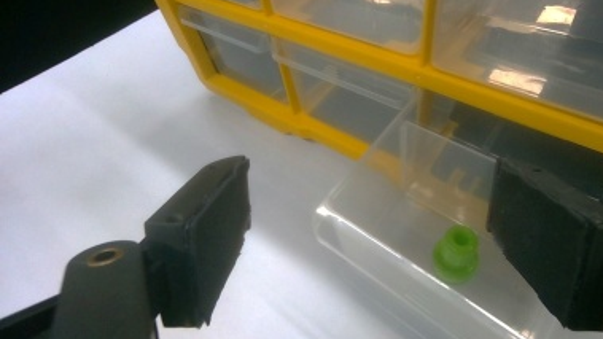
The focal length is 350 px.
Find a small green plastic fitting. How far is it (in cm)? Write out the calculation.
Location: (455, 250)
Endpoints: (433, 253), (478, 253)
Size in the image = 478 − 433 = 45 px
True size ≈ 2.5 cm
Distance = focal length × true size / size in the image = 350 × 2.5 / 45 = 19.4 cm
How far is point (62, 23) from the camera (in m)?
0.505
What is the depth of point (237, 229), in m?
0.088
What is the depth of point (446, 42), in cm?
17.2
